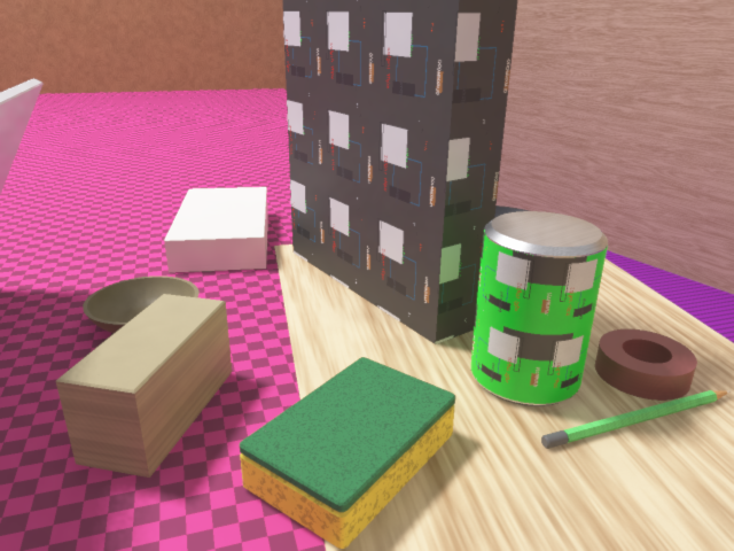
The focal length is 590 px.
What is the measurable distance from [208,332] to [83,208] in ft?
1.567

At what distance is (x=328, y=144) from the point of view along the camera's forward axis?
1.663 feet

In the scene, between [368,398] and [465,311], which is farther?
[465,311]

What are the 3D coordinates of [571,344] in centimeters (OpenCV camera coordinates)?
(12.5, 4.2, 35.8)

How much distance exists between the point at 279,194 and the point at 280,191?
0.057 feet

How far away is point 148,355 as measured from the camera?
1.062ft

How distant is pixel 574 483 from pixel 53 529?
266mm

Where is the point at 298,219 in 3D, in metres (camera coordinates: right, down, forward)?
(-0.068, -0.056, 0.585)

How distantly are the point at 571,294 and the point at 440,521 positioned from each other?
147mm

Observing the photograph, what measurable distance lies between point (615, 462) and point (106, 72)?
188.1 cm

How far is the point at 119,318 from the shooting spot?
47.2 centimetres

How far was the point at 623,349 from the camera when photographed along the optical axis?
1.376 ft

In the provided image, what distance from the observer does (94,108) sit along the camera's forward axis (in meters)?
1.512

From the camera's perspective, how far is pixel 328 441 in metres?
0.300

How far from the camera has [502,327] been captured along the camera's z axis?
36.1 centimetres

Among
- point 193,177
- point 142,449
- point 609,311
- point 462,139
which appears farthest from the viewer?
point 193,177

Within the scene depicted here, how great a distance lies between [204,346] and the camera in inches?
14.32

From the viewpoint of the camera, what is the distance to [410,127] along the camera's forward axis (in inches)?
16.24

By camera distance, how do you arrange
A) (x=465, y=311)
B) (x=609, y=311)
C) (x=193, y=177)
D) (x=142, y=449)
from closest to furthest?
1. (x=142, y=449)
2. (x=465, y=311)
3. (x=609, y=311)
4. (x=193, y=177)

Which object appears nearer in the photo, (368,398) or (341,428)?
(341,428)

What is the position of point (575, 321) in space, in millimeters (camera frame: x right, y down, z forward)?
(125, 28, 351)

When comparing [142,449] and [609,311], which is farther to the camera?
[609,311]

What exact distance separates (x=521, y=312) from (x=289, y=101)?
0.316 metres
